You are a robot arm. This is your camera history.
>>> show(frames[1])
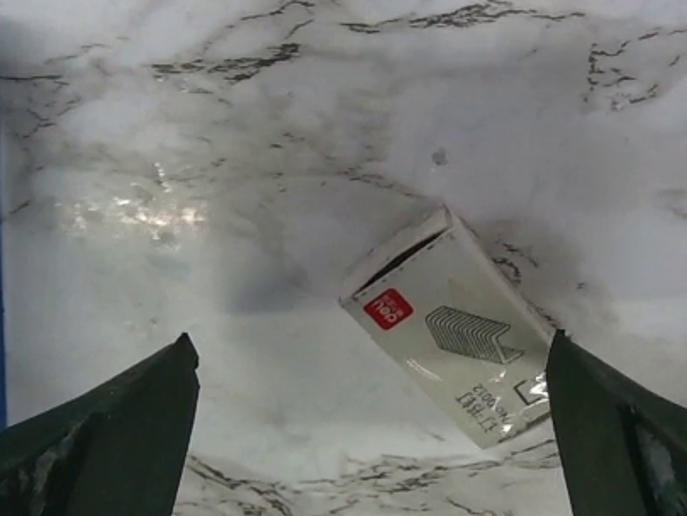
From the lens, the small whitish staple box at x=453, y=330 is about 0.15 meters away.
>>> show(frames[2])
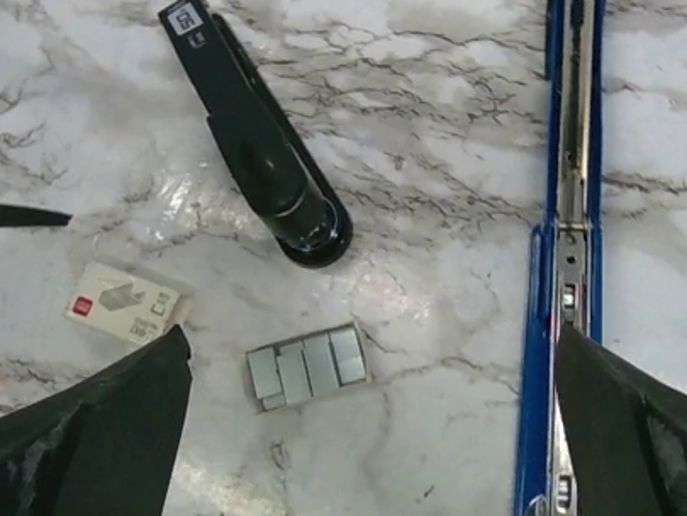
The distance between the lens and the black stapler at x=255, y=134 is 0.28 meters.
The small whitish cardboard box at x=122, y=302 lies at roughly 0.33 meters from the camera.
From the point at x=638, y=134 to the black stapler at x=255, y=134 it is 0.18 meters.
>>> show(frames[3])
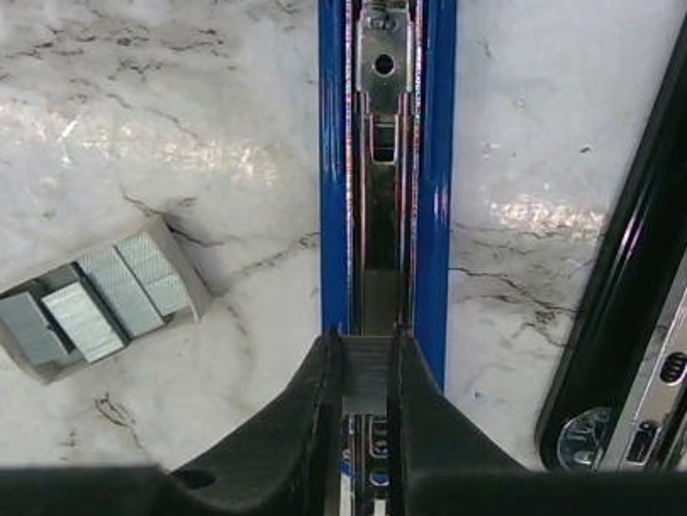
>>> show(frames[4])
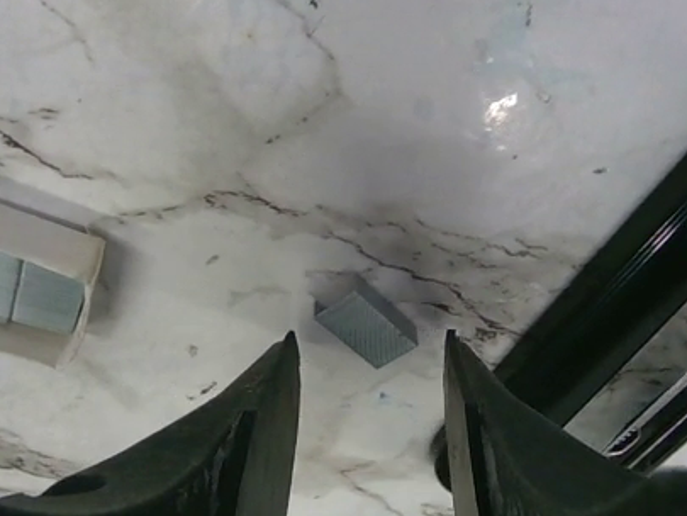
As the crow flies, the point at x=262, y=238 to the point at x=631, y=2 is 0.08 meters.
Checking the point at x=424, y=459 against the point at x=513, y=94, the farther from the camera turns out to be the point at x=424, y=459.
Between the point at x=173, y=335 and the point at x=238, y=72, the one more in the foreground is the point at x=238, y=72.
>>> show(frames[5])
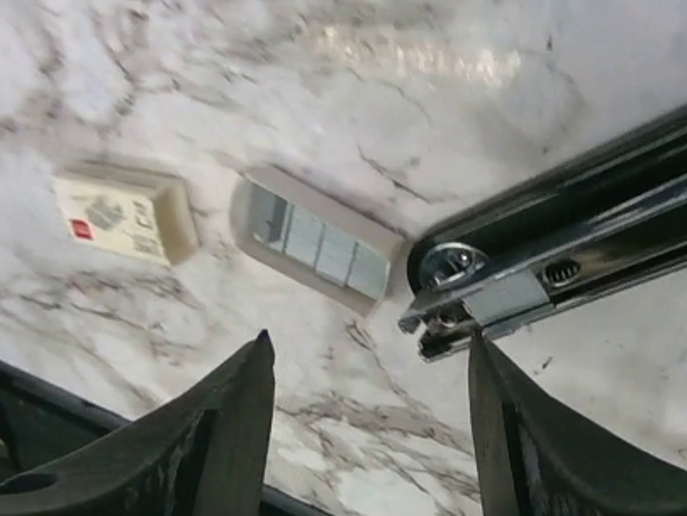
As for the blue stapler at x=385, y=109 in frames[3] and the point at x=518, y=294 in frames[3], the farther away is the point at x=518, y=294 in frames[3].
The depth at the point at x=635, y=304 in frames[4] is 0.14 meters.
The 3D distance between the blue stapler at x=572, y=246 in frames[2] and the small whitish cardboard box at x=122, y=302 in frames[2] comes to 0.21 meters.
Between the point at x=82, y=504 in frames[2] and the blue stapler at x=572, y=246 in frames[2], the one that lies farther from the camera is the blue stapler at x=572, y=246 in frames[2].
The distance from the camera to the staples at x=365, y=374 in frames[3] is 0.14 meters.
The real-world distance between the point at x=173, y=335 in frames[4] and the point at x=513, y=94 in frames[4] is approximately 0.09 meters.
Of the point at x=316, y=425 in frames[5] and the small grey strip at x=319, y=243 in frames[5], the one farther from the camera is the point at x=316, y=425 in frames[5].
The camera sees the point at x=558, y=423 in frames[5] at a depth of 0.09 meters.
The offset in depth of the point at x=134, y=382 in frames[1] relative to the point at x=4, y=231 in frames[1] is -0.04 meters.
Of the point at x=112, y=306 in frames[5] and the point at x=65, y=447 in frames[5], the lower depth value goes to the point at x=112, y=306 in frames[5].
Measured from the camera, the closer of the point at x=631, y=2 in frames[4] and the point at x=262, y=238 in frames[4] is the point at x=631, y=2 in frames[4].
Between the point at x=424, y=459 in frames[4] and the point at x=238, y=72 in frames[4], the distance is 0.12 meters.
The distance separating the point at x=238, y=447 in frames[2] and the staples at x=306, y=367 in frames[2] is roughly 0.05 meters.
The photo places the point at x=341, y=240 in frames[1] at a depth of 0.16 meters.
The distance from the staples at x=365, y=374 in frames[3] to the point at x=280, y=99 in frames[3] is 0.07 meters.
